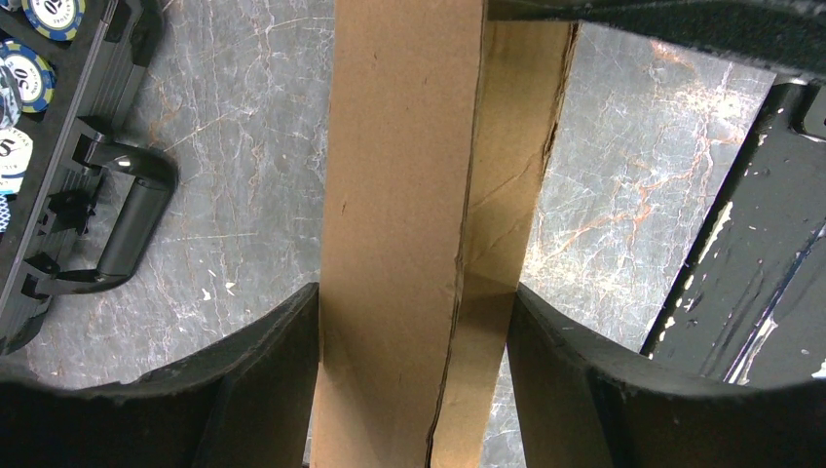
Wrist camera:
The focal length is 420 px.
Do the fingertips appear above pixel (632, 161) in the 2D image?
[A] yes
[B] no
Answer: [B]
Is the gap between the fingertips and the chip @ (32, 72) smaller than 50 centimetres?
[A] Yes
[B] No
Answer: [A]
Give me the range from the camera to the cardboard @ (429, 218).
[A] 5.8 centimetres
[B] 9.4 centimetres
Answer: [B]
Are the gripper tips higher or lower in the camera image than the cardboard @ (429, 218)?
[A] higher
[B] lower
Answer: [B]
